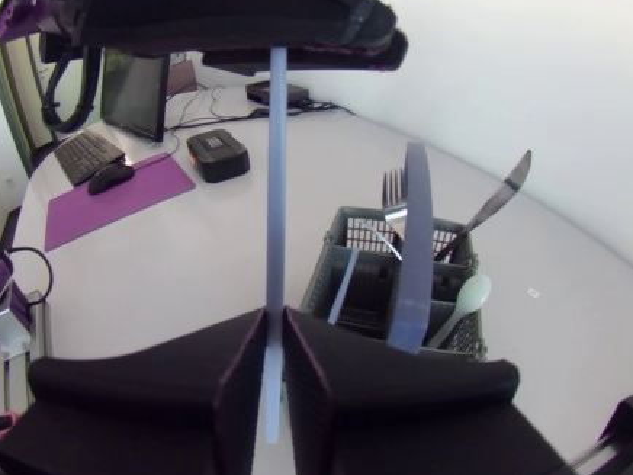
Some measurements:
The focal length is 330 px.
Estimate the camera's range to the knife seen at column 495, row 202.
29.5cm.
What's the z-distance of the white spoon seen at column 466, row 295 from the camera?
25.5cm.
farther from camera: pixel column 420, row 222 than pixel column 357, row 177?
No.
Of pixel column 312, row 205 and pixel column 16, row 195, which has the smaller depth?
Pixel column 312, row 205.
